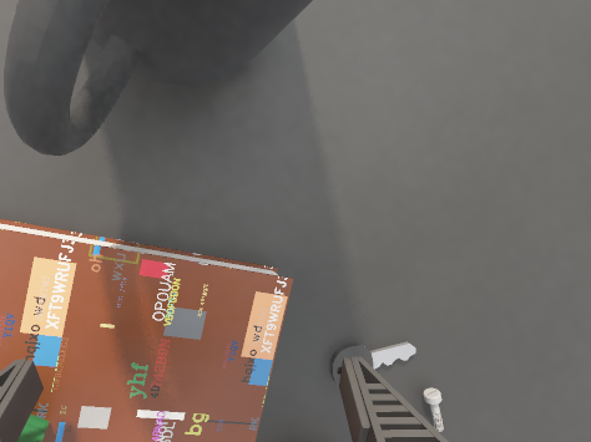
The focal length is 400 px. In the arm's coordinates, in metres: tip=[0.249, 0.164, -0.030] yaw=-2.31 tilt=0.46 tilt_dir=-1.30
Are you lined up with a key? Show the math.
Key: at (372, 356)
Spot straight below the gripper: (179, 332)
Gap right in the image ≈ 0.086 m
Gap up in the image ≈ -0.027 m
Image right, in the arm's axes = (cos(yaw), sin(yaw)) = (cos(-2.31), sin(-2.31)) = (-0.674, -0.739)
Image up, in the arm's axes = (-sin(yaw), cos(yaw)) = (0.739, -0.674)
Move = gap right × image right + gap up × image up = 0.086 × (-0.674, -0.739) + (-0.027) × (0.739, -0.674) = (-0.078, -0.045) m
Target = tip + move = (0.249, 0.164) + (-0.078, -0.045) = (0.171, 0.119) m
Distance to move = √((-0.078)² + (-0.045)²) = 0.090 m
Lined up (within 0.02 m)? 0.090 ≥ 0.02, so no
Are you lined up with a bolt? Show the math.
Bolt: at (434, 407)
Spot straight below the gripper: (179, 332)
Gap right in the image ≈ 0.118 m
Gap up in the image ≈ -0.056 m
Image right, in the arm's axes = (cos(yaw), sin(yaw)) = (cos(-2.31), sin(-2.31)) = (-0.674, -0.739)
Image up, in the arm's axes = (-sin(yaw), cos(yaw)) = (0.739, -0.674)
Move = gap right × image right + gap up × image up = 0.118 × (-0.674, -0.739) + (-0.056) × (0.739, -0.674) = (-0.121, -0.049) m
Target = tip + move = (0.249, 0.164) + (-0.121, -0.049) = (0.128, 0.115) m
Distance to move = √((-0.121)² + (-0.049)²) = 0.131 m
Lined up (within 0.02 m)? 0.131 ≥ 0.02, so no
